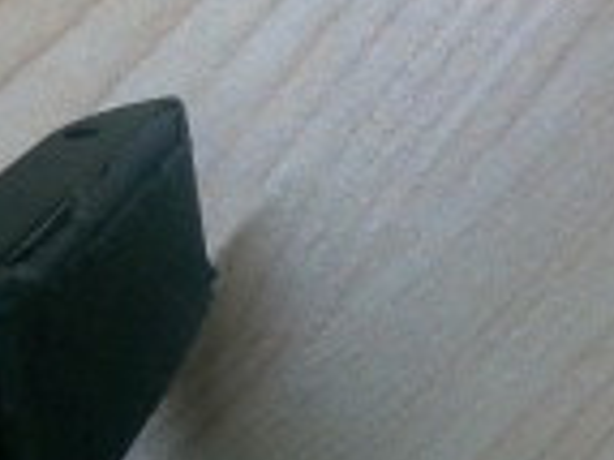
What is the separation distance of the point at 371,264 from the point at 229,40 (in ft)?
0.11

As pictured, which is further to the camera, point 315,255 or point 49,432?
point 315,255

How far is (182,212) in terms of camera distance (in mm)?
91

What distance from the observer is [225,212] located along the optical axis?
0.11m

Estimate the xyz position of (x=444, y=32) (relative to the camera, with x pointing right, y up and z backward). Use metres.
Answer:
(0.016, 0.024, -0.111)

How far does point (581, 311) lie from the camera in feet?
0.32

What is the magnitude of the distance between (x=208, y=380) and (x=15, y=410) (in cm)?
3.6

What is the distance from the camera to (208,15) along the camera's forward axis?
0.12 meters

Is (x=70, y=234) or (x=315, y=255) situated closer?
(x=70, y=234)

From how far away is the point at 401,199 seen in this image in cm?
10.5

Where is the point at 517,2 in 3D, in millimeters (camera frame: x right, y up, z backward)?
(25, 28, -110)

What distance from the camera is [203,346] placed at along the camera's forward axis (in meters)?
0.10

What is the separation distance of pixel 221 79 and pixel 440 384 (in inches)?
1.77

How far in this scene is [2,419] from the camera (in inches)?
2.66

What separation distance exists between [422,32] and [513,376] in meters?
0.04

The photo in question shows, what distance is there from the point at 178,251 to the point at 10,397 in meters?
0.03

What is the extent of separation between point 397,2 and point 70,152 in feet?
0.15

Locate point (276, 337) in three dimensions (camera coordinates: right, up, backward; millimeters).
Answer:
(-3, -11, -103)

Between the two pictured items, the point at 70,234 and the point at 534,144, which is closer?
the point at 70,234

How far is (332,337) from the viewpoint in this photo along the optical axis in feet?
0.33

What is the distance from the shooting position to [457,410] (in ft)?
0.31
